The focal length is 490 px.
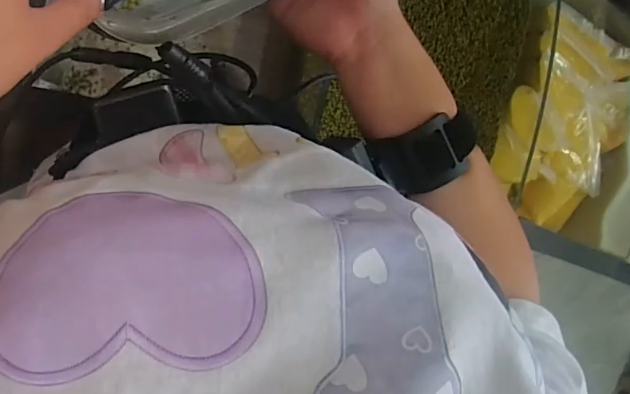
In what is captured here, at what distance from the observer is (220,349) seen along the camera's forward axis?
0.423ft

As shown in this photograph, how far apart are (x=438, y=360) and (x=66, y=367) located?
0.107 m

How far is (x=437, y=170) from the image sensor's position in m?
0.273

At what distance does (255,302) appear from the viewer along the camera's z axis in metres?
0.139

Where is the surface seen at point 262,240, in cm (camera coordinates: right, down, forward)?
(-1.6, 1.3, 14.8)

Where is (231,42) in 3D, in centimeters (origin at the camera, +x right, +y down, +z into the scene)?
(-10.1, -20.5, 62.7)

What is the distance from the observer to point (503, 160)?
636 millimetres

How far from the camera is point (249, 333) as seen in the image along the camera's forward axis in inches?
5.27

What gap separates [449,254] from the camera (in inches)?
6.55

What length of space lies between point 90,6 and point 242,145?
99 mm

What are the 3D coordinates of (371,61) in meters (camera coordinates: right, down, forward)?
(0.036, -0.076, 0.278)

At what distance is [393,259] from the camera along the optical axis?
0.519 feet

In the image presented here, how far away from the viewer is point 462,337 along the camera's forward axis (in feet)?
0.490

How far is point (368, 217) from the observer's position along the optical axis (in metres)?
0.167
